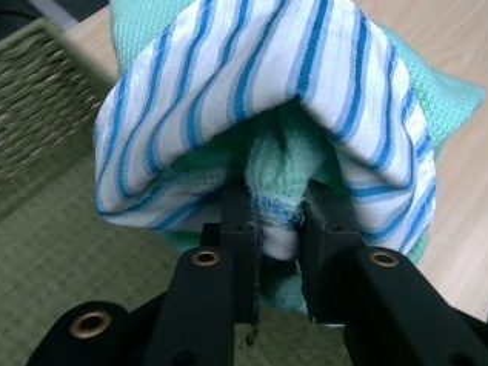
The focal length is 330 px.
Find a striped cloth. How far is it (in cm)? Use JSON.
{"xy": [248, 59], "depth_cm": 7.8}
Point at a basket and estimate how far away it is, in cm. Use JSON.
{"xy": [23, 257], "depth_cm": 28.2}
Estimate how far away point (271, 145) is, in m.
0.092
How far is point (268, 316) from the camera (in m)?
0.266
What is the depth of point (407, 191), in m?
0.086
